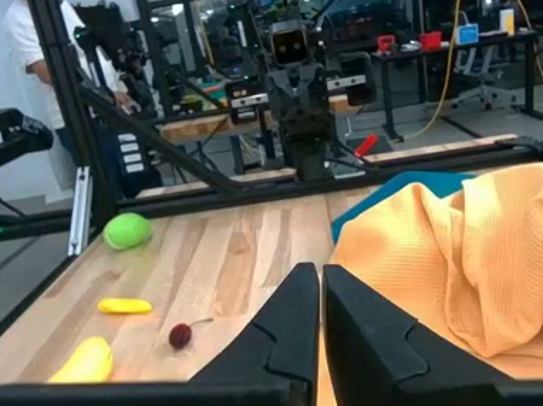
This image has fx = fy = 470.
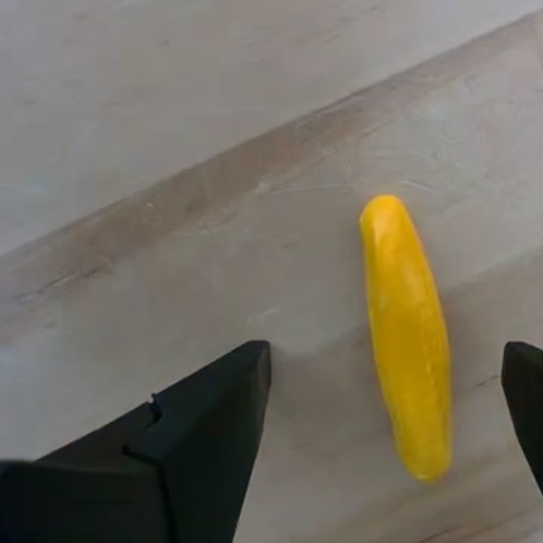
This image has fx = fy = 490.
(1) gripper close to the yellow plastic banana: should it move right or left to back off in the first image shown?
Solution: right
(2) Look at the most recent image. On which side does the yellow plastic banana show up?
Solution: right
